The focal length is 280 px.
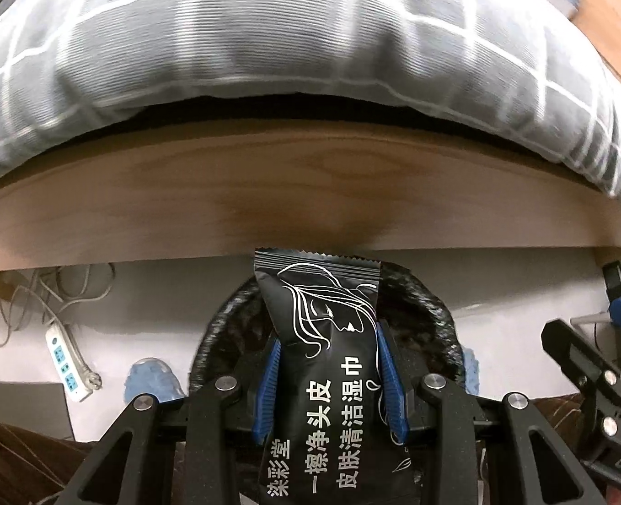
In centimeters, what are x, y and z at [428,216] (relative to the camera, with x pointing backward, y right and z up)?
(-22.5, 10.1, 3.1)

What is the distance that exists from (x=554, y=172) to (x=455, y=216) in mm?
102

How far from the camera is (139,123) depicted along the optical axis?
0.115 meters

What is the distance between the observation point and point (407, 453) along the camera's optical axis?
74mm

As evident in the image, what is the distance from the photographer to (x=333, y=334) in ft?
0.320

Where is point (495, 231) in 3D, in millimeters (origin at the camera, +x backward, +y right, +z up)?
(-263, 204, 25)

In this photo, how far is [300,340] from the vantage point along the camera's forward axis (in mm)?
97

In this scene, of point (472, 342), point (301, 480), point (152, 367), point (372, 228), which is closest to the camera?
point (301, 480)

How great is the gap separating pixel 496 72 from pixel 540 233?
1.013 ft

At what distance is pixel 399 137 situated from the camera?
0.137 metres

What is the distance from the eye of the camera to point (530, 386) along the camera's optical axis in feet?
1.635

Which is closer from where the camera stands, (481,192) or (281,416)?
(281,416)

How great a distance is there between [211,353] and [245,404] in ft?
0.643

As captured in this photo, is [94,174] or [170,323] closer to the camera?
[94,174]

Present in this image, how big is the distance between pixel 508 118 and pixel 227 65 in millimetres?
115

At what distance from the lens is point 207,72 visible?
2.78 inches

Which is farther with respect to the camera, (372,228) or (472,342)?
(472,342)

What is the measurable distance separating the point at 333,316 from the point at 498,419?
0.069m

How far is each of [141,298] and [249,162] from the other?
0.475 m

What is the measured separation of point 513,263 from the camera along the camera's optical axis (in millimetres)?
616

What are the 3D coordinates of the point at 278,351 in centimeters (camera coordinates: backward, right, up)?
(-9.7, -1.2, -3.6)

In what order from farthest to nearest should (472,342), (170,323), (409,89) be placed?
(472,342) → (170,323) → (409,89)

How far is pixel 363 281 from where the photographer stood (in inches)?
4.85
